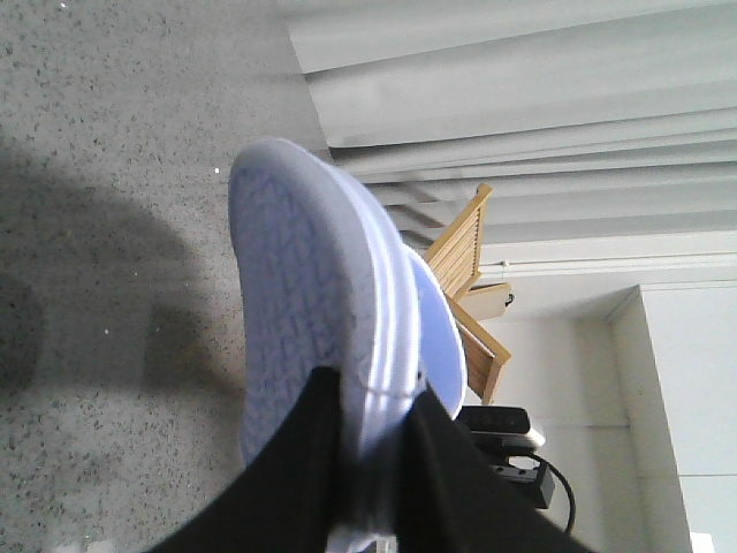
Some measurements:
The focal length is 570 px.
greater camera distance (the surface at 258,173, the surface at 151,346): the surface at 151,346
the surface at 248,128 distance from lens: 54.3 centimeters
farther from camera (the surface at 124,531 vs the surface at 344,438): the surface at 124,531
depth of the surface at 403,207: 120.4 centimeters
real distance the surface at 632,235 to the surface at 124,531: 121.3 centimeters
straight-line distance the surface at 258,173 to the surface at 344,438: 8.3 centimeters
